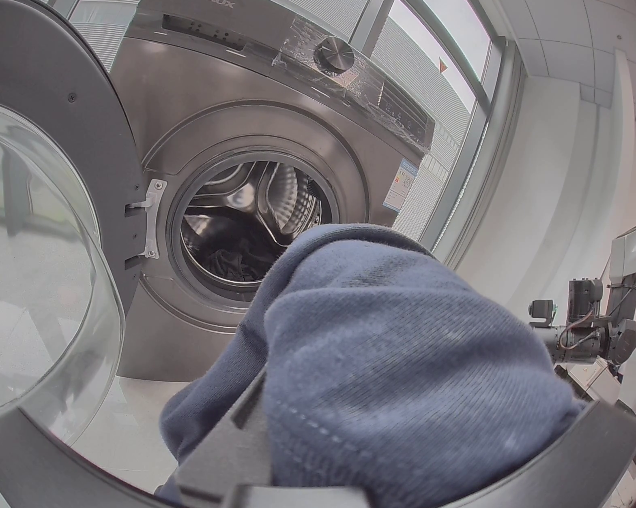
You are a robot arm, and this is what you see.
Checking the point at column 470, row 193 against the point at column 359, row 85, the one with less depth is the point at column 359, row 85.
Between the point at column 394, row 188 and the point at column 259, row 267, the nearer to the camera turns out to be the point at column 394, row 188.
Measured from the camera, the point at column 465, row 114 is 147.0 centimeters away.
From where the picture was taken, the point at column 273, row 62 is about 21.7 centimeters away.
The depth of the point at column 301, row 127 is 29.2 centimeters.
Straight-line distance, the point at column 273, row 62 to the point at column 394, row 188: 33.2 centimeters.
